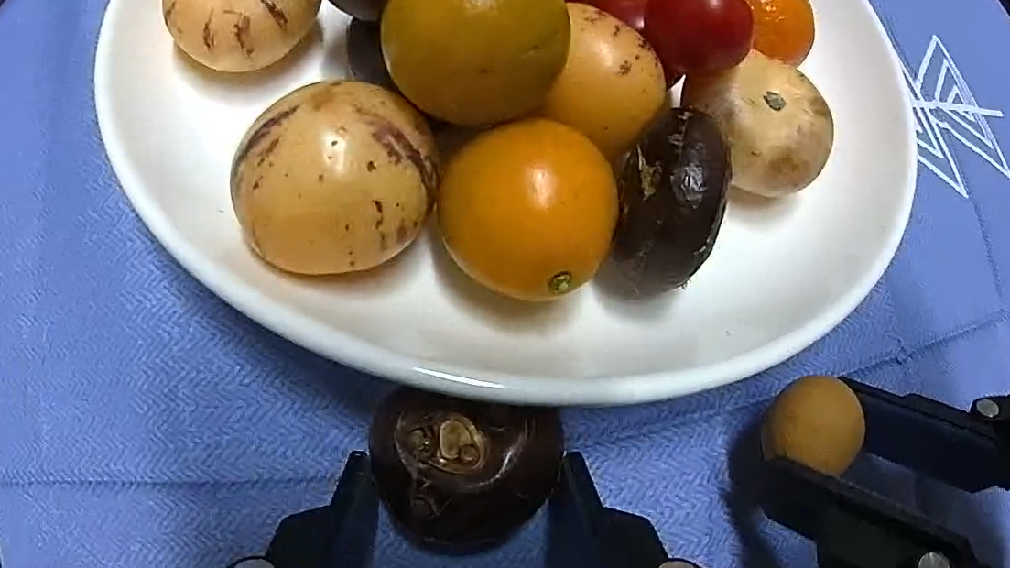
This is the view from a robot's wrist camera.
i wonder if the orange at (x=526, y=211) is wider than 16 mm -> Yes.
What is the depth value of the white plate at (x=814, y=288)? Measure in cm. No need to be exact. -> Close to 12 cm.
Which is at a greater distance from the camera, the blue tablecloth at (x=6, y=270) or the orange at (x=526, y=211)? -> It would be the blue tablecloth.
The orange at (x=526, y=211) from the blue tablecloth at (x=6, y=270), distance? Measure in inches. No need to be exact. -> It's about 6 in.
